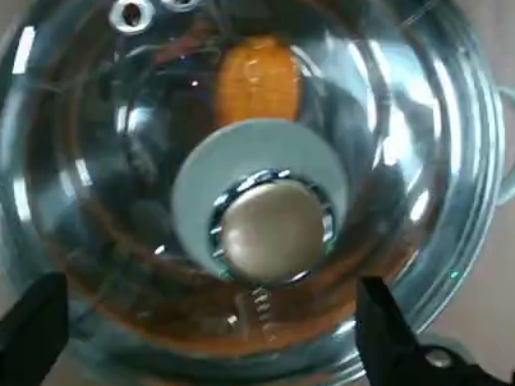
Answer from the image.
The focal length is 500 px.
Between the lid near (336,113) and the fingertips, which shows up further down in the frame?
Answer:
The fingertips.
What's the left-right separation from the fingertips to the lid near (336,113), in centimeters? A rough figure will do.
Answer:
Right: 6 centimeters.
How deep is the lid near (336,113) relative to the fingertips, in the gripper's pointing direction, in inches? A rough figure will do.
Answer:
Approximately 6 inches.
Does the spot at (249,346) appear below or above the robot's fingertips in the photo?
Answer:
Below.
